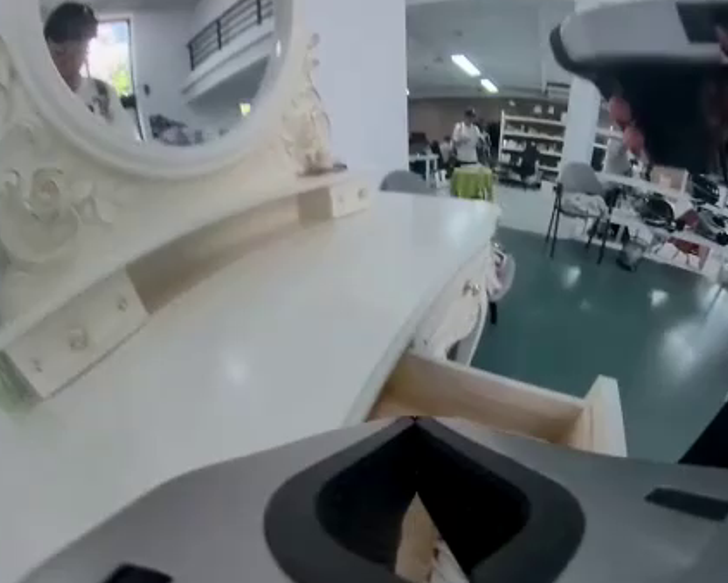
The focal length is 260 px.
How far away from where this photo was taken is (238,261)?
0.434m

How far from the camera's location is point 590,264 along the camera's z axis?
166.6 cm

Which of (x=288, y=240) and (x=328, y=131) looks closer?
(x=288, y=240)

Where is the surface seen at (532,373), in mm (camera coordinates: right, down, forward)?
(731, 371, 970)

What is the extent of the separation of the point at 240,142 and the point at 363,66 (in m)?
0.495

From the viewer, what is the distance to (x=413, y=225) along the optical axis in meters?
0.509

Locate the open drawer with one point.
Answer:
[506, 404]

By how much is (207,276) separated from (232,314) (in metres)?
0.135

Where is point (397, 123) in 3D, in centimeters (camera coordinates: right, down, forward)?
(11.2, -66.7, 92.2)

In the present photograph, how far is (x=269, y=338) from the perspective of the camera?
268 mm

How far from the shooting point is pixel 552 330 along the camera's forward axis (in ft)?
3.801

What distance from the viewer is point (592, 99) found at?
138.5 cm

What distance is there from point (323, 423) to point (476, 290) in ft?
1.420

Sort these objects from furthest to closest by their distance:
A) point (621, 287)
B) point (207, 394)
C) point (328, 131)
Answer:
1. point (621, 287)
2. point (328, 131)
3. point (207, 394)

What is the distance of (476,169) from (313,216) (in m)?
3.491

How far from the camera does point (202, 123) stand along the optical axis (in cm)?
40.0

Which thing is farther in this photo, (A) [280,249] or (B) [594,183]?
(B) [594,183]

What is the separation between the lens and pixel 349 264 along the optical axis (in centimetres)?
38.5
